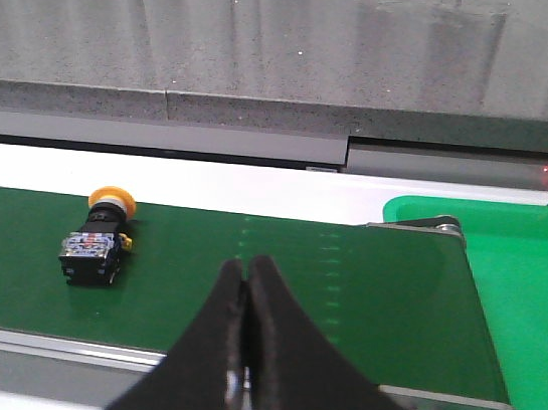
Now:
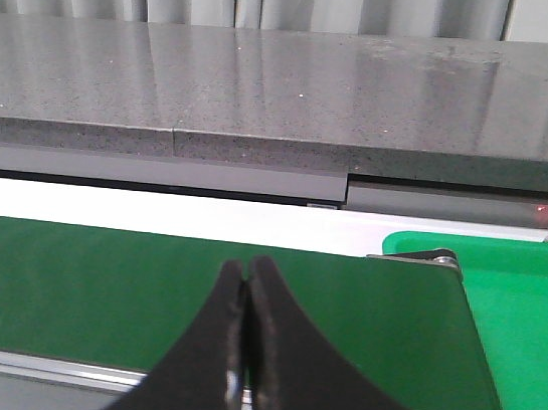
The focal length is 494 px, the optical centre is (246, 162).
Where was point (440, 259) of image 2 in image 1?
[443, 227]
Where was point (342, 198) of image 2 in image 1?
[342, 161]
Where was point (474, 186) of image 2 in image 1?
[478, 147]
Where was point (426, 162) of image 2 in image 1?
[430, 123]
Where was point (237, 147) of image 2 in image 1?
[234, 109]
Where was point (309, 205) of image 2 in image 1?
[308, 168]
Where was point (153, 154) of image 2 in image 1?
[146, 117]
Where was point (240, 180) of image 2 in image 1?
[237, 143]
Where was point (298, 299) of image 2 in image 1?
[296, 272]
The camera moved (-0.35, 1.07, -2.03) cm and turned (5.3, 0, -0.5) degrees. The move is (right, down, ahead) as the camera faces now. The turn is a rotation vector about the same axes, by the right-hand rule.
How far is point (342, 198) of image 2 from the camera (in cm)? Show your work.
In image 1: (342, 161)
Lens distortion: small
Corrected for the turn = (342, 161) rotated by (-5.3, 0, 0.5) degrees = (342, 208)
Parallax in y = 208 - 198 = 10 px
Pixels from centre = 208 - 162 = 46 px
Depth = (focal length × move down - pixels from centre × move ahead) / parallax = (494 × 1.07 - 46 × (-2.03)) / 10 = (528.58 - (-93.38)) / 10 = 621.96 / 10 = 62.2 cm
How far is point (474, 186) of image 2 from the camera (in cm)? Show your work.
In image 1: (478, 147)
Lens distortion: small
Corrected for the turn = (478, 147) rotated by (-5.3, 0, 0.5) degrees = (478, 195)
Parallax in y = 195 - 186 = 9 px, too small to triangulate
Depth by eye ≈ 59.6 cm
